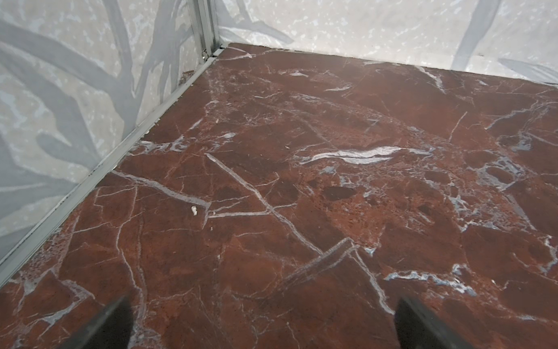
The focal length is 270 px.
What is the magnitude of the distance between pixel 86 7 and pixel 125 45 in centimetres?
5.8

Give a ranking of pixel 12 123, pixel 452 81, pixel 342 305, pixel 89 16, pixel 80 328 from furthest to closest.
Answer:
1. pixel 452 81
2. pixel 89 16
3. pixel 12 123
4. pixel 342 305
5. pixel 80 328

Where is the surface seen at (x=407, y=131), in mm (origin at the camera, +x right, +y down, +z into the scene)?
(131, -42, 286)

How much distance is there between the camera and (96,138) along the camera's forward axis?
1.014 ft

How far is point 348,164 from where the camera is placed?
0.256 m

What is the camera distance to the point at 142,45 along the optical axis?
1.124ft

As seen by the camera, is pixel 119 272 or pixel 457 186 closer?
pixel 119 272

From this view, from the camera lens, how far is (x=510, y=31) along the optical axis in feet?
1.159

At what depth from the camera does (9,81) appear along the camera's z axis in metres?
0.216

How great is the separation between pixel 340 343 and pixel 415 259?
0.077 meters

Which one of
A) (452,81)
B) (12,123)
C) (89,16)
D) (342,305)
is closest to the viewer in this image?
(342,305)

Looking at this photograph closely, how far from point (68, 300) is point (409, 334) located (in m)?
0.202

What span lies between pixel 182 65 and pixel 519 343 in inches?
18.61

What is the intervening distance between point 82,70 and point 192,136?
0.450ft

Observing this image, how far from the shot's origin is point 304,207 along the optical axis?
22.6cm

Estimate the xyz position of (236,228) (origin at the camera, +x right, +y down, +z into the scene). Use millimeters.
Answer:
(-34, 39, 212)

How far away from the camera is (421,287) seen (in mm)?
187

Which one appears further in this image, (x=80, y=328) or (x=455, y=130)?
(x=455, y=130)

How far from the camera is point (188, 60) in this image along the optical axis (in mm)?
445

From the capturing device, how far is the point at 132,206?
0.732ft

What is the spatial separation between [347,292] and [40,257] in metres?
0.221

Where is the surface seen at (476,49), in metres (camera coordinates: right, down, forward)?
(0.266, -0.159, 0.377)

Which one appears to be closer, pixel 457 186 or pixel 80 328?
pixel 80 328
